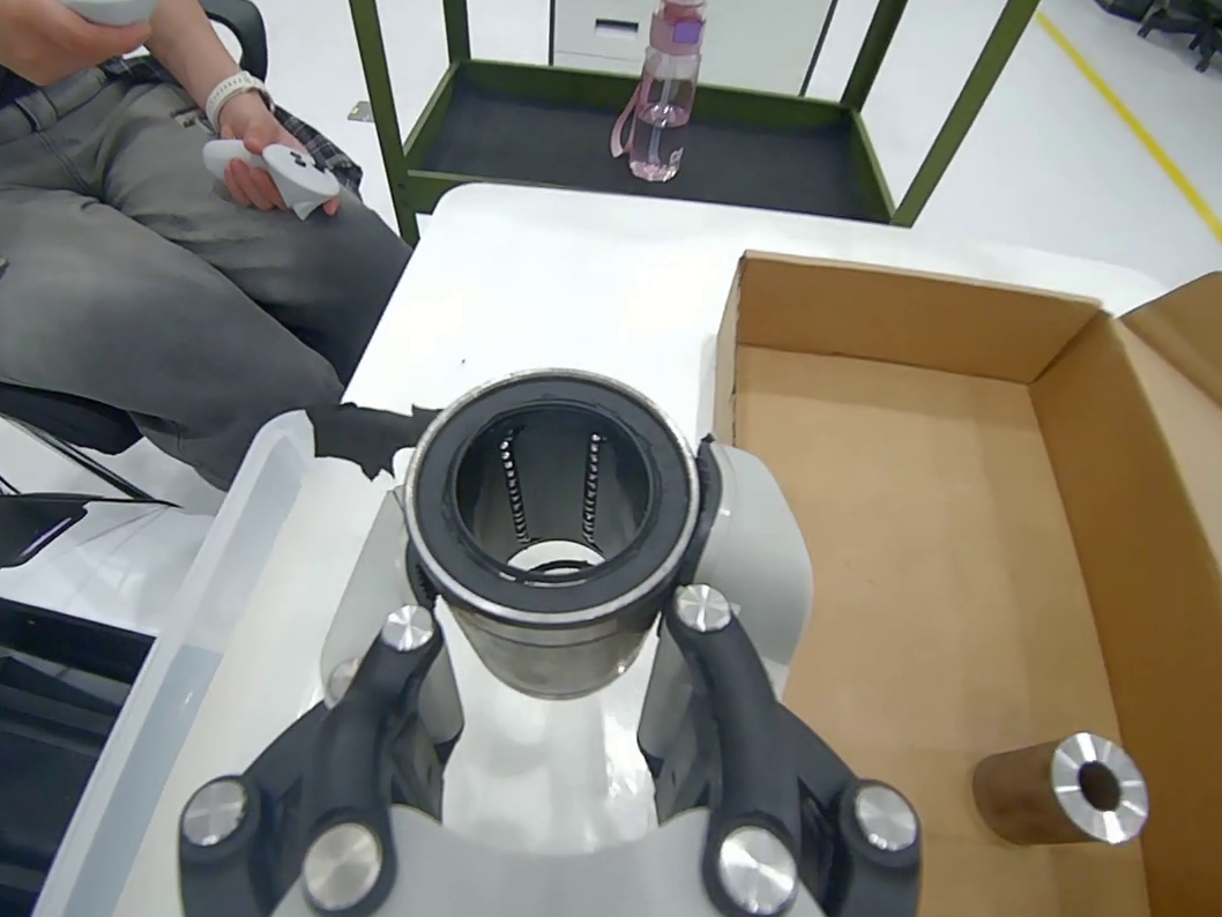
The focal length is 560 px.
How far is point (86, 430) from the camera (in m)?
0.49
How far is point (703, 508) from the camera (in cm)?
10.5
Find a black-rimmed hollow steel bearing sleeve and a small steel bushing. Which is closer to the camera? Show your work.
Black-rimmed hollow steel bearing sleeve: pixel (553, 647), depth ≈ 10.2 cm
Small steel bushing: pixel (1060, 788), depth ≈ 18.6 cm
Compare the depths: 10.2 < 18.6
Answer: black-rimmed hollow steel bearing sleeve
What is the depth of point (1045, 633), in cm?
26.3
